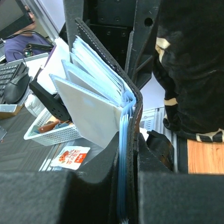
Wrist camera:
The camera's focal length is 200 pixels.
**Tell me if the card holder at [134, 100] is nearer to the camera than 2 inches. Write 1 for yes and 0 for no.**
0

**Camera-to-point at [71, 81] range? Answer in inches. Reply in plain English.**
Maybe 6 inches.

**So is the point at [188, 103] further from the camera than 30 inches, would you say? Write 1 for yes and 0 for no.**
0

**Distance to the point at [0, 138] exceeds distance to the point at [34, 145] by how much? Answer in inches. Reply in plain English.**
26 inches.

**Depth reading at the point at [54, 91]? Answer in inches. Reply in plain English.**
The point at [54, 91] sits about 19 inches away.

